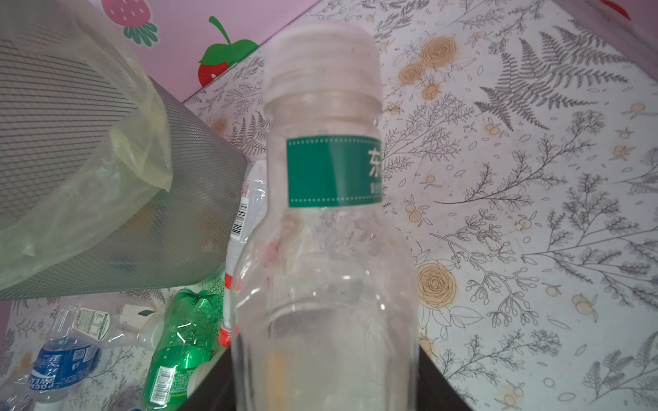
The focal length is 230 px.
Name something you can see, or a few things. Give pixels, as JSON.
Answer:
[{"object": "clear green-labelled bottle", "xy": [324, 249]}]

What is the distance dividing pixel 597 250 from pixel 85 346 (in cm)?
63.6

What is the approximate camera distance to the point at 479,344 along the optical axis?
0.659 ft

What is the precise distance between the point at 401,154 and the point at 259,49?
35.1 cm

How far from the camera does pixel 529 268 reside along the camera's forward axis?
20.3 cm

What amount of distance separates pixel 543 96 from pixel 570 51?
2.12 inches

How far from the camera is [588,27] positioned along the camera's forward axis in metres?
0.238

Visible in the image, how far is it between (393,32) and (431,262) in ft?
0.994

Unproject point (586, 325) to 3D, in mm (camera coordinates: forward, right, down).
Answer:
(180, 204, 92)

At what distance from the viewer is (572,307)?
186 mm

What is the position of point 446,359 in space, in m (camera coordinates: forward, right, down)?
(0.206, 0.108, 0.134)

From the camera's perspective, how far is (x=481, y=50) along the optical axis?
0.275 metres

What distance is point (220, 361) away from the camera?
7.0 cm

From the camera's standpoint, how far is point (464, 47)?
0.933ft

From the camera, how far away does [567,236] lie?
19.9 cm

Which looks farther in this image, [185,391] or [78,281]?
[185,391]

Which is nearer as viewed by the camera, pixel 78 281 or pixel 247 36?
pixel 78 281

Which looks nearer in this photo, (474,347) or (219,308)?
(474,347)
